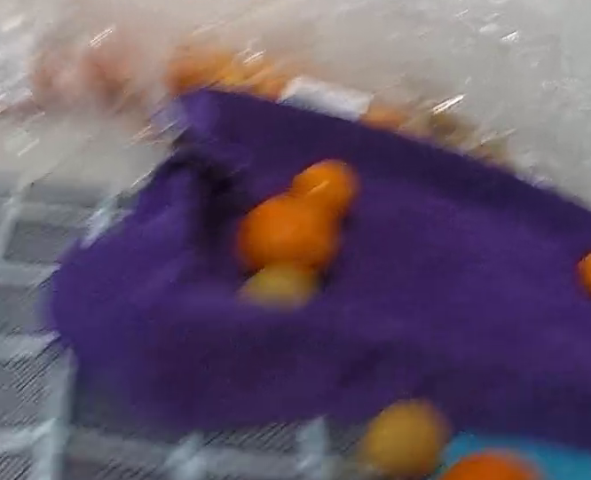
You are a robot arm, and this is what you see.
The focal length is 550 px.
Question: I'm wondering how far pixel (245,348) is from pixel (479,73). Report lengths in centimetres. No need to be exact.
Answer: 38cm.

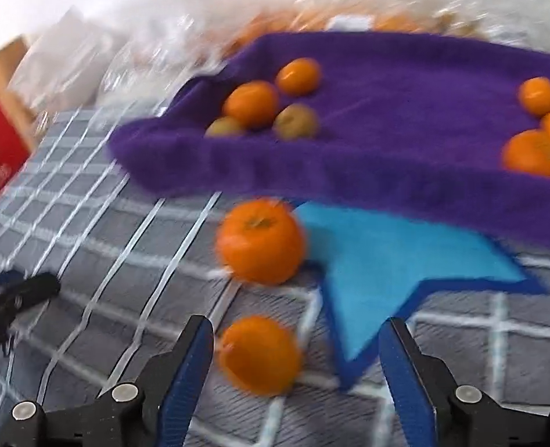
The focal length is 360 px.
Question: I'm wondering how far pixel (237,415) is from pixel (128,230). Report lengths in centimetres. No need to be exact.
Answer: 14cm.

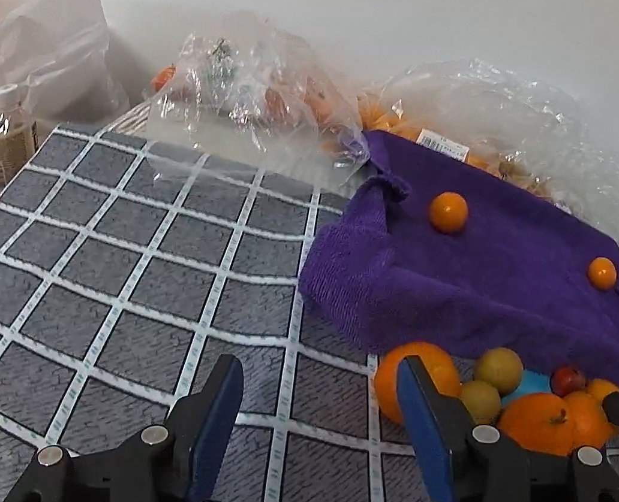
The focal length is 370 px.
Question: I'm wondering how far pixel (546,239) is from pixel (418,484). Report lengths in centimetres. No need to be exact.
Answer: 31cm.

